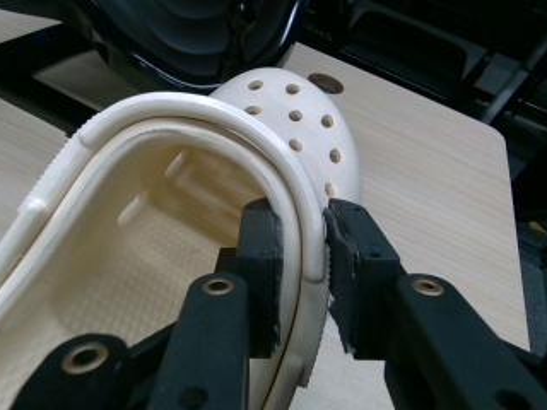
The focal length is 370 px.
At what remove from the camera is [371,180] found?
37.5 centimetres

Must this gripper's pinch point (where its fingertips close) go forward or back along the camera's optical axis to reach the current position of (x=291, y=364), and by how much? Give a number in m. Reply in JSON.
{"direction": "back", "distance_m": 0.021}

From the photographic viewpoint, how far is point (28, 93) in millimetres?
321

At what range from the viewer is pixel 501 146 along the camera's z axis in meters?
0.494

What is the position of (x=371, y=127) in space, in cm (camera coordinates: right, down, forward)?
(11.7, -9.2, 44.3)

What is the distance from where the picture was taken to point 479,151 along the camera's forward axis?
1.543 ft

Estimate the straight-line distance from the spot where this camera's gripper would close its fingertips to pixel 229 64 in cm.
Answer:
14.4

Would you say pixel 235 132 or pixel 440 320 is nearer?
pixel 440 320

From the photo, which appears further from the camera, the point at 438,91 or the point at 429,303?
the point at 438,91

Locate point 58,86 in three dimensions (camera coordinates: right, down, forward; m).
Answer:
(-0.206, -0.114, 0.352)

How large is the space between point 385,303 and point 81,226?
91 mm

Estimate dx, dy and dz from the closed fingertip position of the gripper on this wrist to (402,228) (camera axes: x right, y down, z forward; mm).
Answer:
(110, 15, 227)

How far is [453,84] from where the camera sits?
1150 millimetres

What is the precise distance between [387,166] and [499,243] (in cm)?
13.1

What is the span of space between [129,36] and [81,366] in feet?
0.731

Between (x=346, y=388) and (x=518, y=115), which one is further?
(x=518, y=115)

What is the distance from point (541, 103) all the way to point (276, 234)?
2494 mm

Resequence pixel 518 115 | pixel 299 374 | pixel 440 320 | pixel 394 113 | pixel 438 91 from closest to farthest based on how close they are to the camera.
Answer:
pixel 440 320, pixel 299 374, pixel 394 113, pixel 438 91, pixel 518 115

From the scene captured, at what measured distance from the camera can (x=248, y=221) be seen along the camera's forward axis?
9.1 centimetres

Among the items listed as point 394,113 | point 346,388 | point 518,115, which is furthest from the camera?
point 518,115

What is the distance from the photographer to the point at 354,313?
3.02 inches

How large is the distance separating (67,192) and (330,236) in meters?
0.074

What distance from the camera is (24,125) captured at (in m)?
0.309

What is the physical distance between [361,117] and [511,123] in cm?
205.7

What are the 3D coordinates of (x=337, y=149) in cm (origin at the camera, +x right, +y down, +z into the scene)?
(2.7, -2.4, 16.0)

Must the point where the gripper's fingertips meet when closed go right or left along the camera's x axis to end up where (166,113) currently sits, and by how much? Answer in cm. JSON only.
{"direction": "left", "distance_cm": 3.7}

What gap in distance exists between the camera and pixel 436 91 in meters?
1.116
